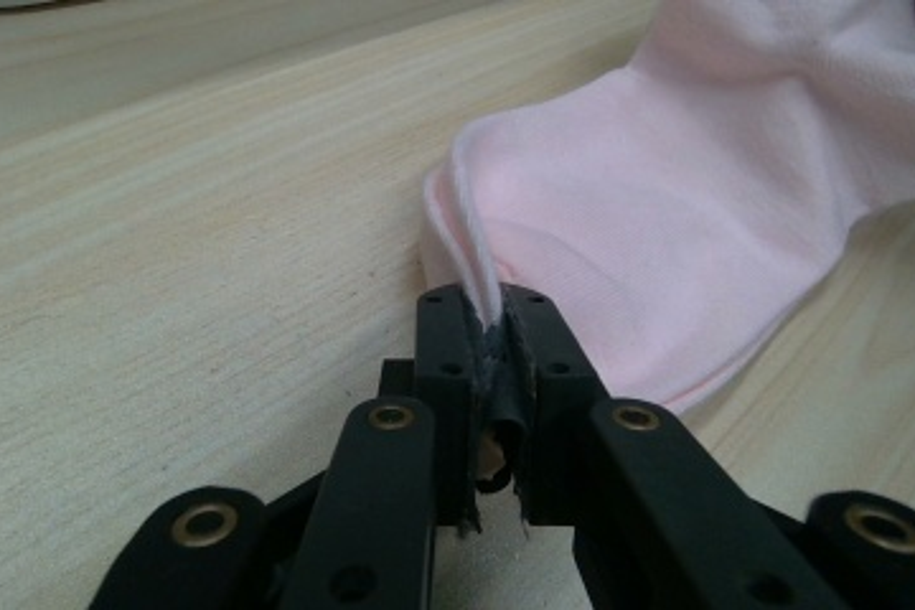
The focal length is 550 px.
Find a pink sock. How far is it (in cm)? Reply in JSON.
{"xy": [659, 196], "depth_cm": 14.1}
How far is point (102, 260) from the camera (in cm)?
11.2
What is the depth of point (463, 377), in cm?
7.0
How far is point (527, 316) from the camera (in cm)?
8.7
